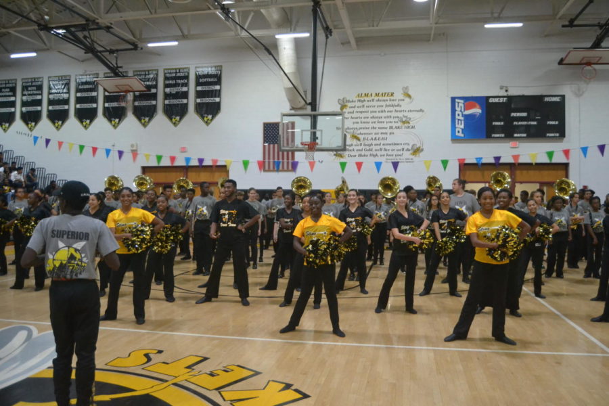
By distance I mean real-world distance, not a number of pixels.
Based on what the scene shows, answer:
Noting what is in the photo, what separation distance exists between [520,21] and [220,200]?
11.1 m

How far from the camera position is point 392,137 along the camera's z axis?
1553 centimetres

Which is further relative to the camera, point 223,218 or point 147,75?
point 147,75

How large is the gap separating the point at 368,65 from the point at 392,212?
1061cm

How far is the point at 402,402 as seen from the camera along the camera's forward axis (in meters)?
3.49

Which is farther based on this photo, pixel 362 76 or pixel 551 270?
pixel 362 76

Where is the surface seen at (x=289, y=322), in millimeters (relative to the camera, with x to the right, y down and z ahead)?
(-176, 1441, 5355)

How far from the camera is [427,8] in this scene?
15.1m

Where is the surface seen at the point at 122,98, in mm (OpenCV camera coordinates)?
(-7169, -4125, 17516)

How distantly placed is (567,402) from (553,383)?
39 centimetres

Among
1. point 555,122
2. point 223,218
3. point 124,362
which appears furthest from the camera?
point 555,122

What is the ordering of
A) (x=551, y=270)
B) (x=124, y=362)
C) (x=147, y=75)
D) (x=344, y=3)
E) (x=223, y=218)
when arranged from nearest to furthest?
(x=124, y=362) < (x=223, y=218) < (x=551, y=270) < (x=344, y=3) < (x=147, y=75)

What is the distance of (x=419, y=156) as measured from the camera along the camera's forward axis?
15.3 meters

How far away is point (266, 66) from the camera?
1634 cm

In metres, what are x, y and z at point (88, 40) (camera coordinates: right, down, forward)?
(-8.09, -6.09, 16.67)

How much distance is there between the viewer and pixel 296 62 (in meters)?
15.4

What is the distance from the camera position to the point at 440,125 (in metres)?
15.2

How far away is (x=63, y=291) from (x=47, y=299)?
4769 mm

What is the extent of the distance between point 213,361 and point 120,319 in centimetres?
215

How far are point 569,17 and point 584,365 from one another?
13.0 meters

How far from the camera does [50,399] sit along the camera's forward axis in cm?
348

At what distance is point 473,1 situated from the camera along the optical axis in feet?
48.4

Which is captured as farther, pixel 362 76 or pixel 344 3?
pixel 362 76
